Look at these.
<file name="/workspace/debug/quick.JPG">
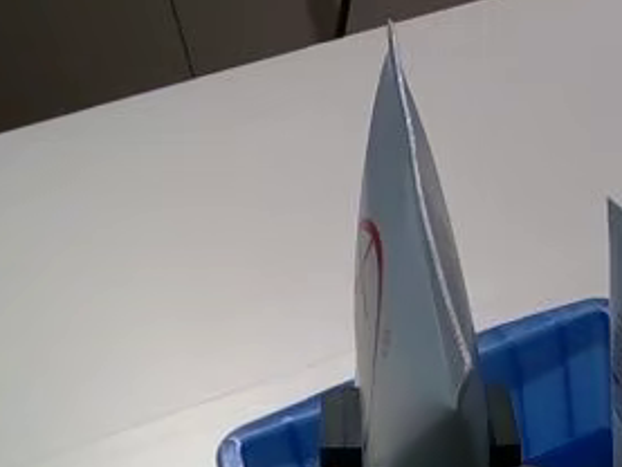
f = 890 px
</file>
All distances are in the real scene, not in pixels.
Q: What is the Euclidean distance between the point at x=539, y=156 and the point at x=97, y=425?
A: 0.360 m
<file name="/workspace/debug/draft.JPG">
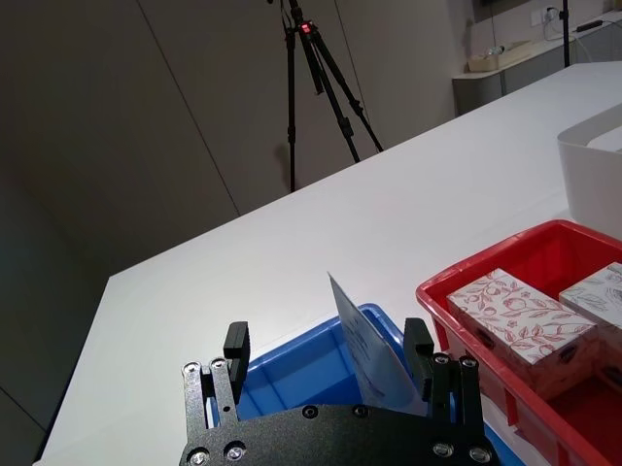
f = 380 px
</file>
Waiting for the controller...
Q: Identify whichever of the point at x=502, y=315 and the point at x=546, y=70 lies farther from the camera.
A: The point at x=546, y=70
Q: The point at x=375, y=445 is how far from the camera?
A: 0.116 m
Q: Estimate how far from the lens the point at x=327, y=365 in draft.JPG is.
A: 0.395 m
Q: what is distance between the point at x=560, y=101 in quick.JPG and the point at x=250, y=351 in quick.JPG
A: 0.339 m
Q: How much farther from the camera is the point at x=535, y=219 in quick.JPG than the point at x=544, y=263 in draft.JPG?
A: 0.170 m
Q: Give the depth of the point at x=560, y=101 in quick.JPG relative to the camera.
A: 0.706 m
